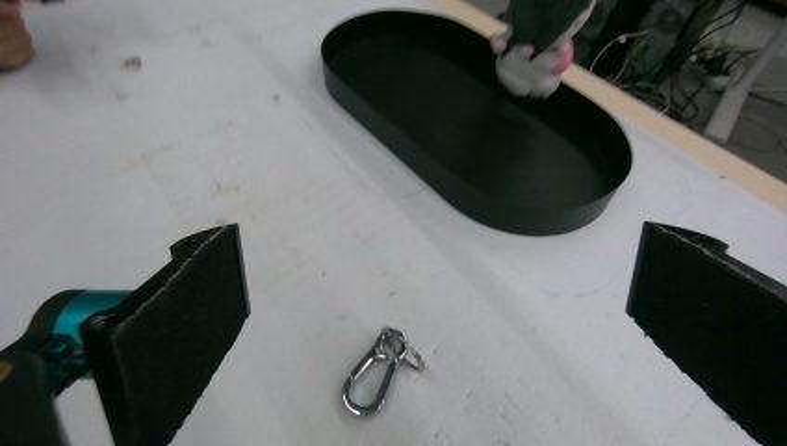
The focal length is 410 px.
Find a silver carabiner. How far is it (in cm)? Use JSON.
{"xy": [392, 352], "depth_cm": 21.8}
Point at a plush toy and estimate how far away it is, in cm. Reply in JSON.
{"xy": [533, 47], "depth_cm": 28.2}
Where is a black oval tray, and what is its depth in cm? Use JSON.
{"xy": [522, 160], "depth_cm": 32.2}
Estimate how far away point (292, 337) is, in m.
0.226
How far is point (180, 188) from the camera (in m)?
0.292
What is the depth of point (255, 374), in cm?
21.3
